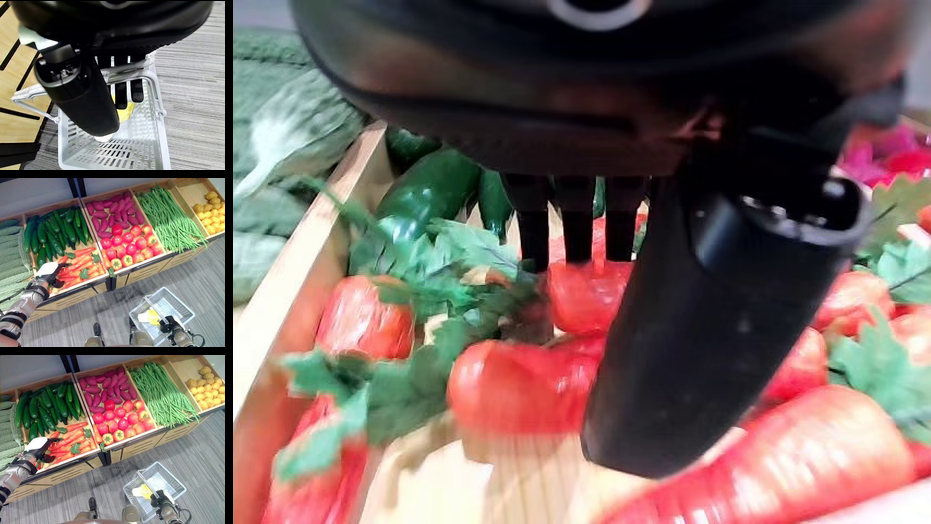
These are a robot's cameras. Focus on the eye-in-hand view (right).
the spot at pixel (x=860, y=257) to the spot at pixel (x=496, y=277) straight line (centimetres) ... 23.7
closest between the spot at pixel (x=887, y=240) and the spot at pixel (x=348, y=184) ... spot at pixel (x=348, y=184)
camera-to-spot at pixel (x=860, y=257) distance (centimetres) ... 22.6
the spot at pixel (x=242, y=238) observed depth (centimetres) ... 17.2
